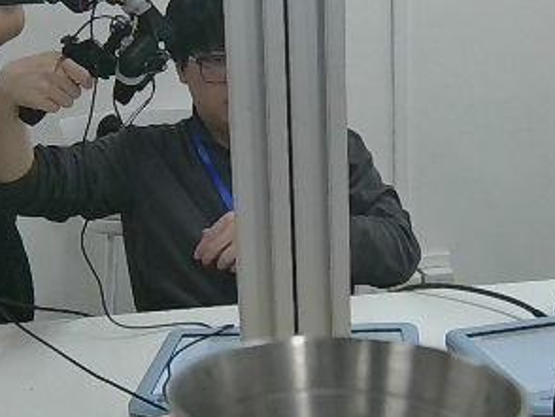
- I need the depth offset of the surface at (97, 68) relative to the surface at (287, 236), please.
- 73.9 cm
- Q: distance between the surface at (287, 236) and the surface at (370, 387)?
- 27.0 cm
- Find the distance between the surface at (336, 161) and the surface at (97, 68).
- 81.3 cm
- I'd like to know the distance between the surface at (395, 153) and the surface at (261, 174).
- 203.0 cm
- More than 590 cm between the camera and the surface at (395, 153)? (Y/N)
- N
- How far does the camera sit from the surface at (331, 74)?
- 45.9 cm
